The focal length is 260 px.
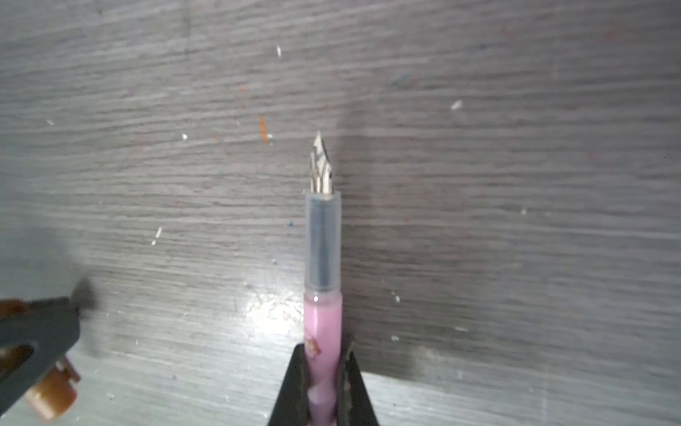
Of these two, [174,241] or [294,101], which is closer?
[294,101]

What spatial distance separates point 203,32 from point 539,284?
0.411 ft

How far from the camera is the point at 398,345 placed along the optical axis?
0.092 m

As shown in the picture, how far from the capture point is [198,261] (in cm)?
10.0

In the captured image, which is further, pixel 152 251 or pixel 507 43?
pixel 152 251

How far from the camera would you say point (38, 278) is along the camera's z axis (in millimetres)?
121

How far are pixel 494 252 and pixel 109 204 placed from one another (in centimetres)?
14.4

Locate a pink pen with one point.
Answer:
(323, 315)

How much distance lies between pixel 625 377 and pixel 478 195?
6.5 cm

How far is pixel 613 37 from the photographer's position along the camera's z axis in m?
0.064

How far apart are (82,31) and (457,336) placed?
164 mm

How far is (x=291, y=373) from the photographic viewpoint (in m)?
0.076

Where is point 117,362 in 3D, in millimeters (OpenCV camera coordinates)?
(-112, 70, 124)

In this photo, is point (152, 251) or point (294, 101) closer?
point (294, 101)

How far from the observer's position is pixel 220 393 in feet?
0.376

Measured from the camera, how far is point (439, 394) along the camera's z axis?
9.4cm

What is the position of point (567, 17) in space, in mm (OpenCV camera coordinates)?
(53, -43, 64)

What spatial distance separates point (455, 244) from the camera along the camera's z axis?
0.265ft
